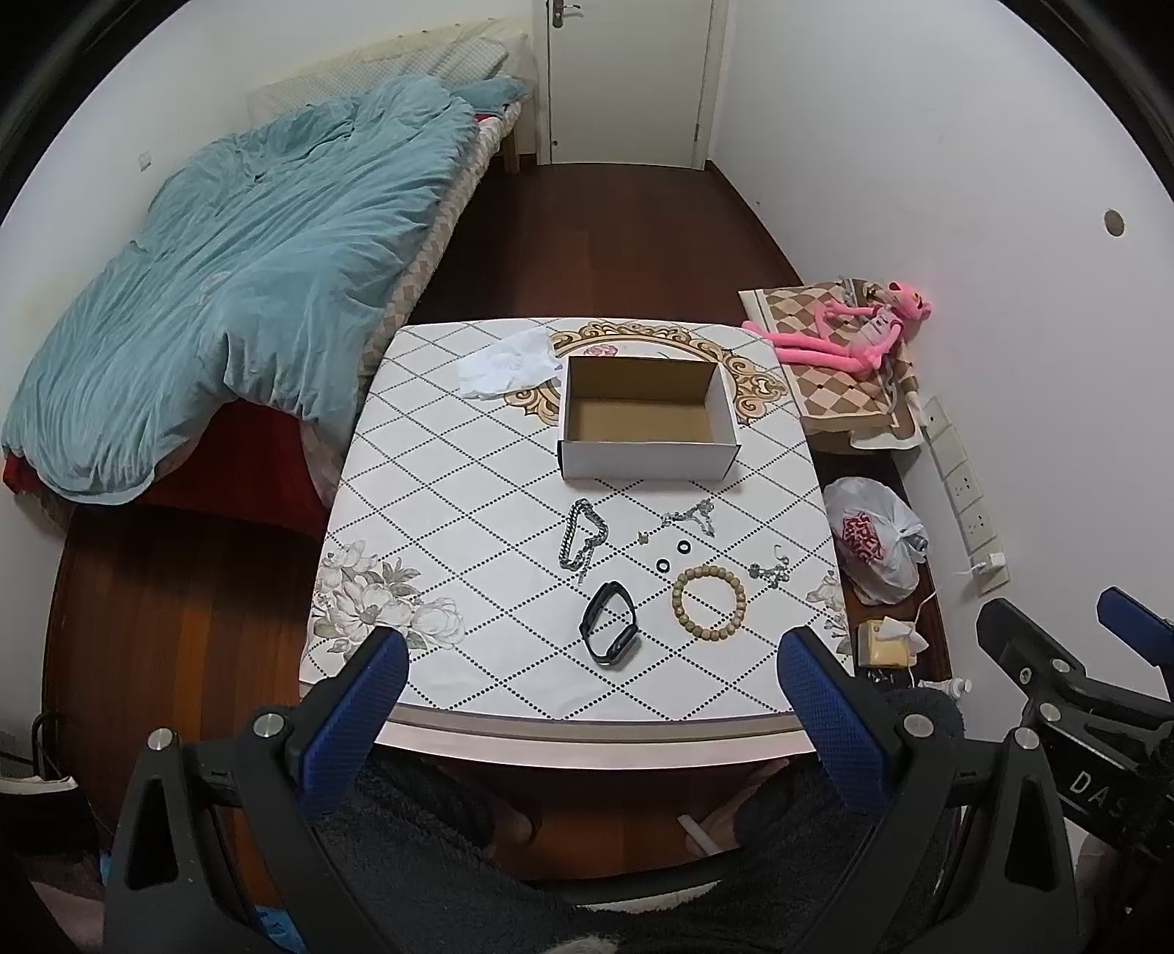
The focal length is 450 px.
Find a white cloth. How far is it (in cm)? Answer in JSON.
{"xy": [507, 362], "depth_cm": 56.1}
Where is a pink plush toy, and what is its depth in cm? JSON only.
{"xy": [869, 356], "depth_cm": 78.2}
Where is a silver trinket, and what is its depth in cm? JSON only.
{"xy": [769, 572], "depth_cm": 43.9}
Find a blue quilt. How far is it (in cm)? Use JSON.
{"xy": [235, 293], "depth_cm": 40.8}
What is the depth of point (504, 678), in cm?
38.4
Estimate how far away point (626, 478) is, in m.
0.488
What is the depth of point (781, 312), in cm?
98.6
